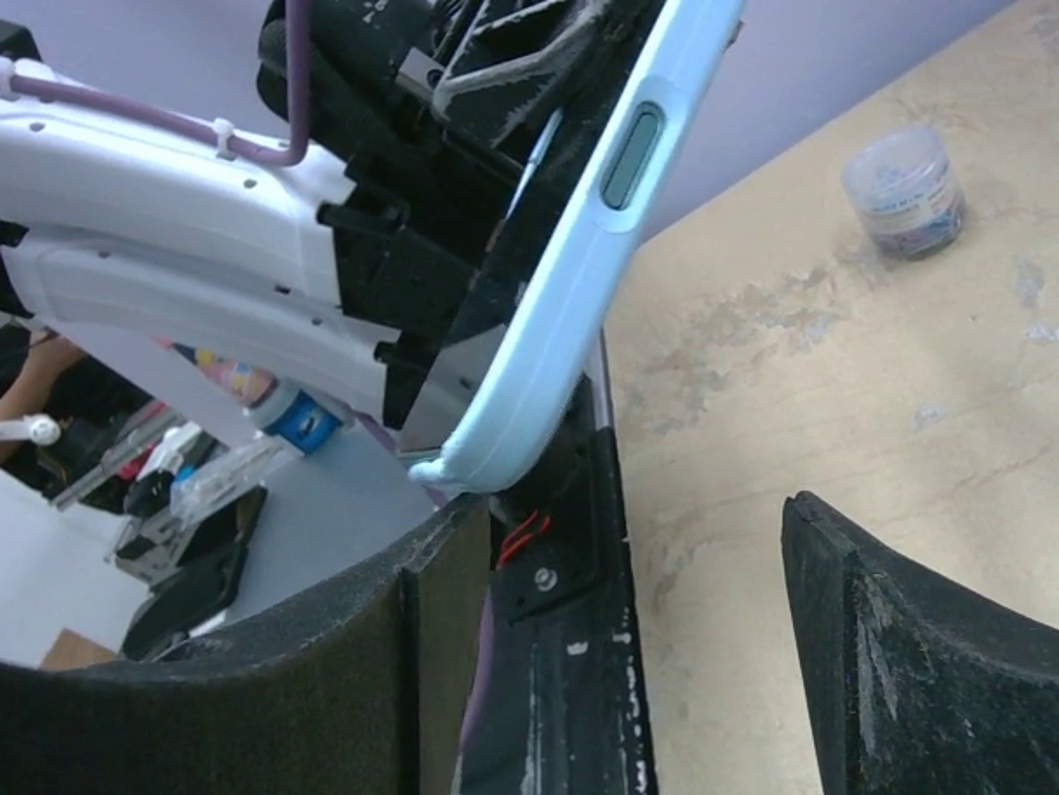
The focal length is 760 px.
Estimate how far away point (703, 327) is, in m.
0.537
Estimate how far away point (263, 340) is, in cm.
39.7
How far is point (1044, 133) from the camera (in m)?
0.456
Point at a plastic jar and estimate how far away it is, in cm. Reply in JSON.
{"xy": [903, 190], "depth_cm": 42.0}
